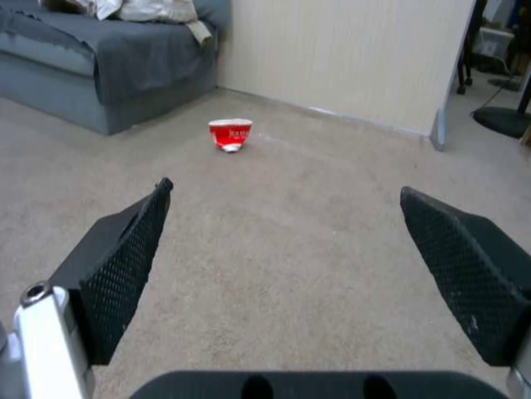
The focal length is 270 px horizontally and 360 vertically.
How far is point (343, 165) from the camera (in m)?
0.990
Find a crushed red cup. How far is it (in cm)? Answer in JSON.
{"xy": [229, 133], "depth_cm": 99.0}
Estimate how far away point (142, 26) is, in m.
1.098
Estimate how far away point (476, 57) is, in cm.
298.6
